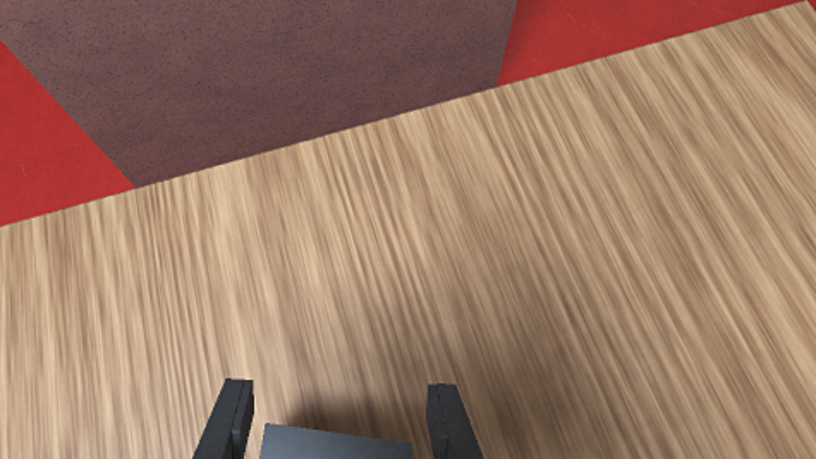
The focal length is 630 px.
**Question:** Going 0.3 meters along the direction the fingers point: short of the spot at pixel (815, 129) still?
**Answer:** No

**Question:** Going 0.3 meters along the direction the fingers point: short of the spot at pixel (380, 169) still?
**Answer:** No

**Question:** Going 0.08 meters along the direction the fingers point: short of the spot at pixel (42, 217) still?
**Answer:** Yes

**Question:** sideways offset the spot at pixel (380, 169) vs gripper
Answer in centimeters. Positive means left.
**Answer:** -2

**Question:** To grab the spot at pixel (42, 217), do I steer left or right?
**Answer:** left

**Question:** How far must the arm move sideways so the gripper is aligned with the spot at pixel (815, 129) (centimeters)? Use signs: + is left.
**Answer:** -26

